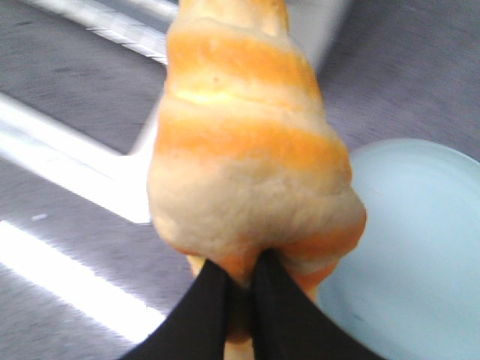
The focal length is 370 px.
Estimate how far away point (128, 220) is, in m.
0.309
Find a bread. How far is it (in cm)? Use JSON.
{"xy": [250, 175], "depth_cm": 10.4}
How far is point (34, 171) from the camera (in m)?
0.280
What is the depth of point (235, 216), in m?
0.103
